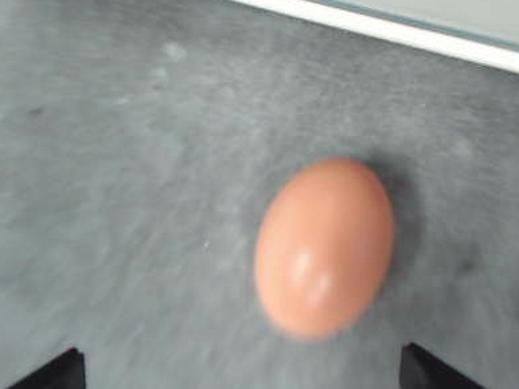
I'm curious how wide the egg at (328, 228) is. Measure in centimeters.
Somewhere near 4.4 cm.

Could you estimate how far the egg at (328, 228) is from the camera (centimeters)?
Close to 18.6 cm.

